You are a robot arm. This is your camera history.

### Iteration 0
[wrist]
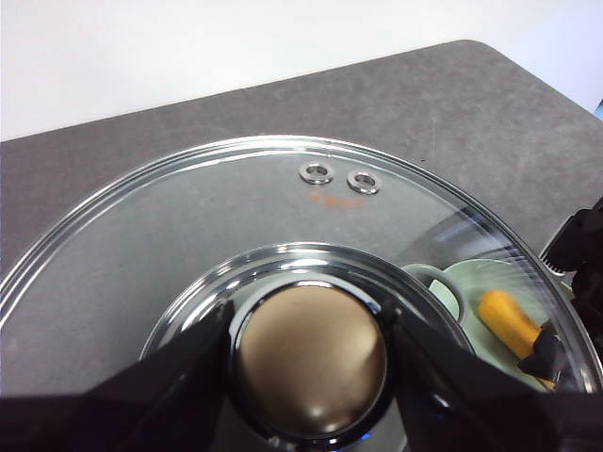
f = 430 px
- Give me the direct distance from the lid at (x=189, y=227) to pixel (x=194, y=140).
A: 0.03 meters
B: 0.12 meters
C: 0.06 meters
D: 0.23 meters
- D
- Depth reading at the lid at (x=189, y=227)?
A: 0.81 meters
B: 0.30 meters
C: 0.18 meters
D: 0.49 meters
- D
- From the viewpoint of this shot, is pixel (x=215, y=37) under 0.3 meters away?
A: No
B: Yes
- A
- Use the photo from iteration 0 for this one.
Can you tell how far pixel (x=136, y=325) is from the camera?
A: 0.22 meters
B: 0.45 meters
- B

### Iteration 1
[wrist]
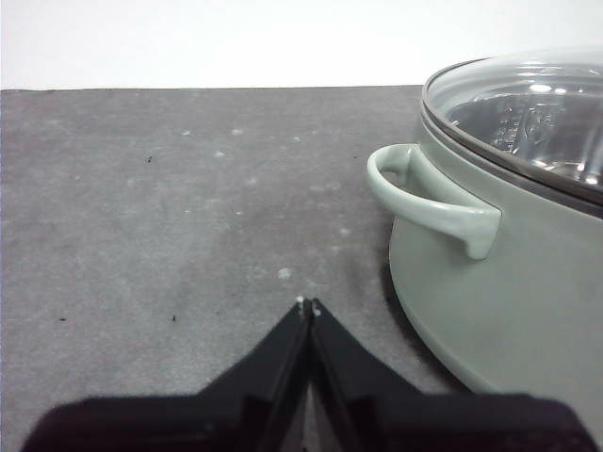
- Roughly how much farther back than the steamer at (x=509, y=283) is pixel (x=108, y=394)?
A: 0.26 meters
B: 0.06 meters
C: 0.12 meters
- B
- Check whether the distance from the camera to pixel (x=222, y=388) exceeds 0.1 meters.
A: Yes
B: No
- B
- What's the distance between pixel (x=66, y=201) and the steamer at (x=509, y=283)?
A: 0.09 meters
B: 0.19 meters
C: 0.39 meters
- C
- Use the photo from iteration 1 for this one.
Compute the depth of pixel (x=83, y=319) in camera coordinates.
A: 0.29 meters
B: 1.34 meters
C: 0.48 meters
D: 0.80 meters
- A
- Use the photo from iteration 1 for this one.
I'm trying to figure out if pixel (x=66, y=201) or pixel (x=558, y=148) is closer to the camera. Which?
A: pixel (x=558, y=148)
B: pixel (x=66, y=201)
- A

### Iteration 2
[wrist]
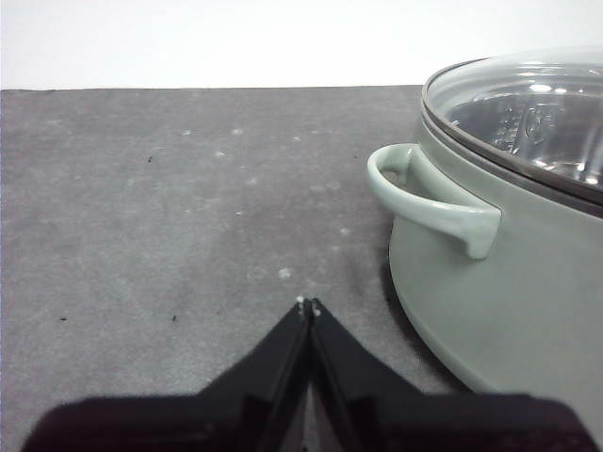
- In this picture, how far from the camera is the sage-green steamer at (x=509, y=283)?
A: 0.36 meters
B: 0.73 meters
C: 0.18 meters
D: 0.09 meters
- C
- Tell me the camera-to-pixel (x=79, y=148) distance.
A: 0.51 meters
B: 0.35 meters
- A
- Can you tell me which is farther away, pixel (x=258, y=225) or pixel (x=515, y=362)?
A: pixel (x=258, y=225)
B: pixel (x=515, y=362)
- A
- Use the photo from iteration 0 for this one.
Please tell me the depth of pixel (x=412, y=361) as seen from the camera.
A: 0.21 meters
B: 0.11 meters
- B
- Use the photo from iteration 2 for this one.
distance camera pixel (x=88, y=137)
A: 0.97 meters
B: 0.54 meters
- B
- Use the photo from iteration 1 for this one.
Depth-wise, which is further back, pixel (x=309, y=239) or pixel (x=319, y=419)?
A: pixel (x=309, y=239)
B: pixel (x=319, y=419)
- A
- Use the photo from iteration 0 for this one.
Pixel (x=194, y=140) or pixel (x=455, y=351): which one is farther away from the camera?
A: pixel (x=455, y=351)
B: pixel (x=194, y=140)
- B
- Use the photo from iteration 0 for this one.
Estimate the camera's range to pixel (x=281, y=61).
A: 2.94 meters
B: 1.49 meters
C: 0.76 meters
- C
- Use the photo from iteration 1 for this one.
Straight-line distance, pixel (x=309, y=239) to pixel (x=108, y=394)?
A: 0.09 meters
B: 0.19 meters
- B
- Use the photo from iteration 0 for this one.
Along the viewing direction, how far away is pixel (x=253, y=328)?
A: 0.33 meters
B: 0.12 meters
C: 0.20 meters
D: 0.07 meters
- B
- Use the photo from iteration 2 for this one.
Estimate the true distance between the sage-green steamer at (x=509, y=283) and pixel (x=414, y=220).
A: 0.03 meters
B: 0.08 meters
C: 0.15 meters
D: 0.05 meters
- D
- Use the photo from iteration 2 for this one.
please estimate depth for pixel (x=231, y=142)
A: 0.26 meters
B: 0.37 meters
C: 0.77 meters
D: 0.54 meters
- D
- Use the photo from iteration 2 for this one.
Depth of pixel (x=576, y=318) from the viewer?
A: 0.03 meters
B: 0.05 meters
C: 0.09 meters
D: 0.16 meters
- D
